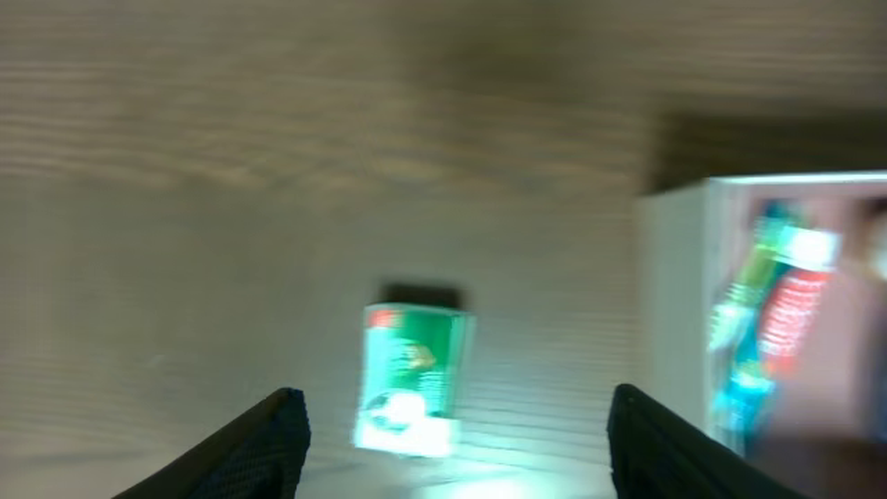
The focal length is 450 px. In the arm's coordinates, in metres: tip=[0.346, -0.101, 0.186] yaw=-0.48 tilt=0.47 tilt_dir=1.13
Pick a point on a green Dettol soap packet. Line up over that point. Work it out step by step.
Green Dettol soap packet: pixel (413, 334)
Spot straight below the gripper: (450, 312)
Gap right in the image ≈ -0.020 m
Gap up in the image ≈ -0.013 m
Image right, in the arm's axes = (cos(yaw), sin(yaw)) = (cos(-0.48), sin(-0.48)) = (0.887, -0.462)
Image up, in the arm's axes = (-sin(yaw), cos(yaw)) = (0.462, 0.887)
Move = gap right × image right + gap up × image up = -0.020 × (0.887, -0.462) + (-0.013) × (0.462, 0.887) = (-0.024, -0.002) m
New position = tip + move = (0.346, -0.101) + (-0.024, -0.002) = (0.322, -0.103) m
Distance to move = √((-0.024)² + (-0.002)²) = 0.024 m
Lined up to begin with (within 0.02 m)? 0.024 ≥ 0.02, so no
